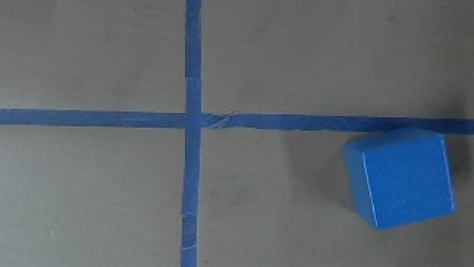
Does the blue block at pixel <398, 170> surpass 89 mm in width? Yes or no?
no
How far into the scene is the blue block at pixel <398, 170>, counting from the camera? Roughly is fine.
Approximately 397 mm.
